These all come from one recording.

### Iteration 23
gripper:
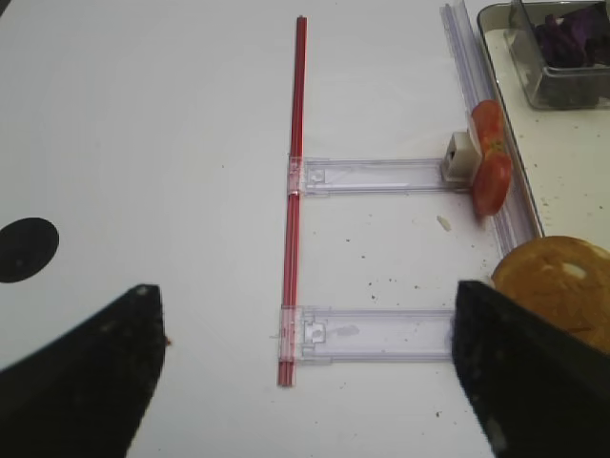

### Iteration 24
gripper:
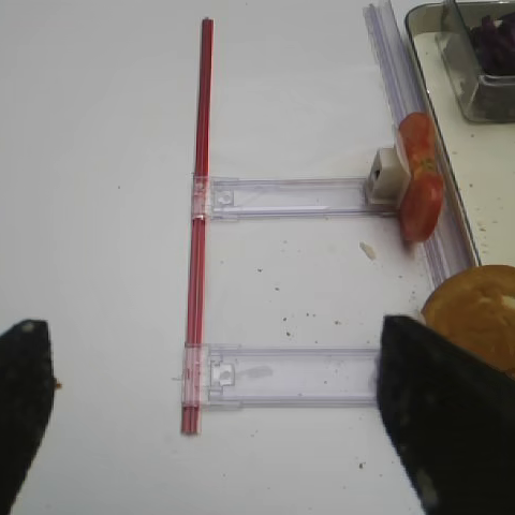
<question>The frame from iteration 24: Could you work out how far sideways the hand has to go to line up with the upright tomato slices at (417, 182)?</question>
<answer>Right 13.7 centimeters.</answer>
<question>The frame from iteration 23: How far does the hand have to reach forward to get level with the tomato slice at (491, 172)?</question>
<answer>22.6 centimeters.</answer>
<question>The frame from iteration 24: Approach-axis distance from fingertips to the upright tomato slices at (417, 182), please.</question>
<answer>23.4 centimeters.</answer>
